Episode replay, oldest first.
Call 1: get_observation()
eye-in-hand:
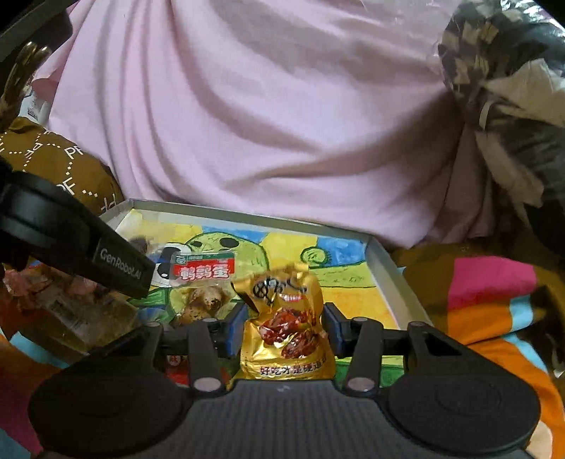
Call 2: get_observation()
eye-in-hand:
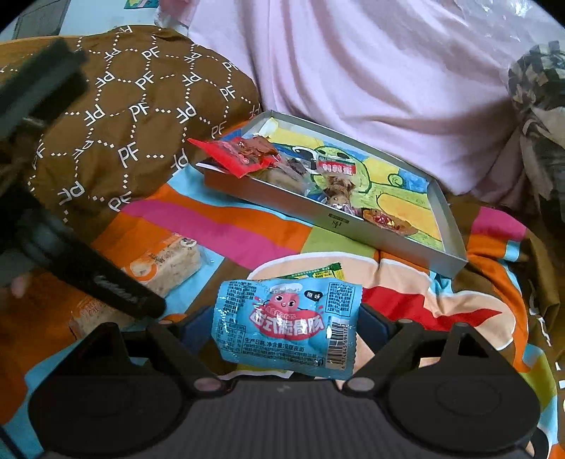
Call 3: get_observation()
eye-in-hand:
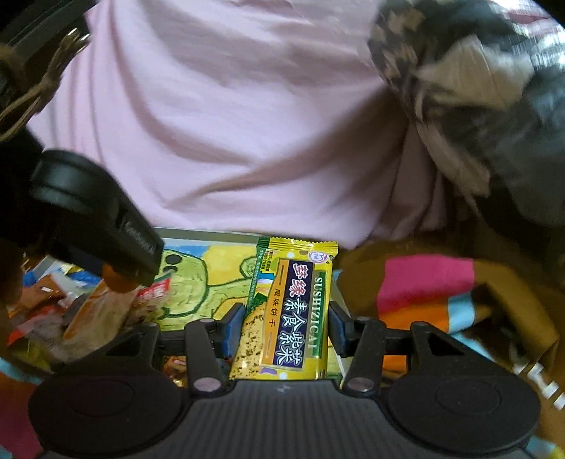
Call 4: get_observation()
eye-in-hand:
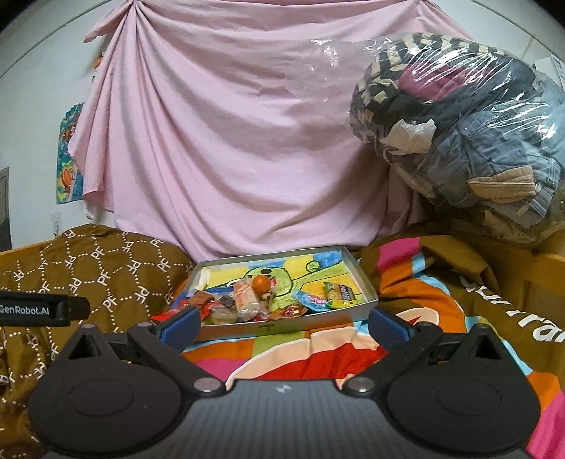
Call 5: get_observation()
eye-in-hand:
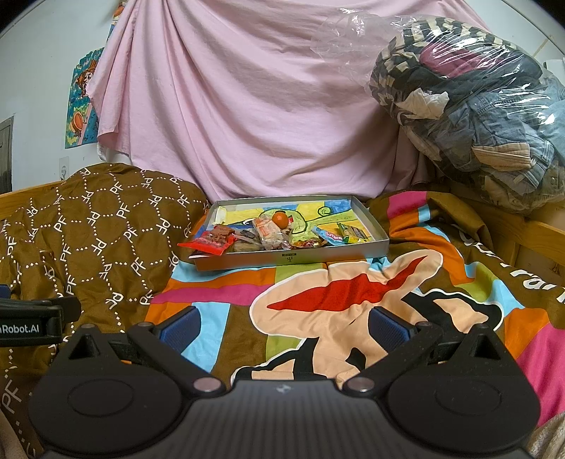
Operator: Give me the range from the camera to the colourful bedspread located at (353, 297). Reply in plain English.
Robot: 384 millimetres or so.
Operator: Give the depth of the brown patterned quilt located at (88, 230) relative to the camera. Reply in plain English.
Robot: Its depth is about 405 millimetres.
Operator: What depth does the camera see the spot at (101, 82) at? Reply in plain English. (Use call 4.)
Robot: The camera is 571 millimetres from the spot at (101, 82).
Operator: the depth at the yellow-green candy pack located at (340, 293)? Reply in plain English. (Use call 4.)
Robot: It's roughly 439 millimetres from the lens.
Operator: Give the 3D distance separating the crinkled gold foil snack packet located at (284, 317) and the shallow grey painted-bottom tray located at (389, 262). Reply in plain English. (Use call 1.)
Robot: Around 196 millimetres, point to point.
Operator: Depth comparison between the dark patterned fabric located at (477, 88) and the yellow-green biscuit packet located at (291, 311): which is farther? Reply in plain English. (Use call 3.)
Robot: Probably the dark patterned fabric.
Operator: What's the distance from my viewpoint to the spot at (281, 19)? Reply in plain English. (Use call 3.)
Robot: 335 millimetres from the camera.
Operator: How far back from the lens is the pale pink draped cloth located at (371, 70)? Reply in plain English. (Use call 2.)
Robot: I'd say 402 millimetres.
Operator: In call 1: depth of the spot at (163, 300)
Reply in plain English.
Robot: Somewhere near 214 millimetres.
